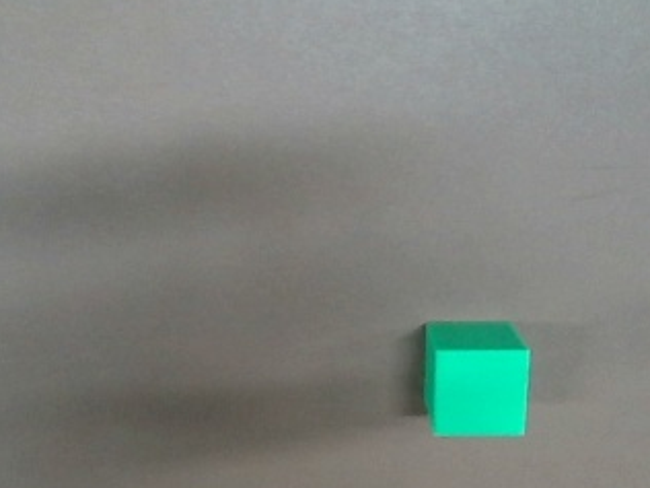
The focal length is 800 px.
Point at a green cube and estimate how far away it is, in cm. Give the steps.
Position in the image: (478, 363)
Opposite edges: (477, 322), (477, 435)
Apparent size = 435 - 322 = 113 px
Real size ≈ 4.5 cm
Depth = focal length · real size / apparent size = 800 · 4.5 / 113 = 31.9 cm
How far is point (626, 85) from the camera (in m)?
0.292
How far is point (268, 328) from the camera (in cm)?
32.5
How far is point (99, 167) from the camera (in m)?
0.305
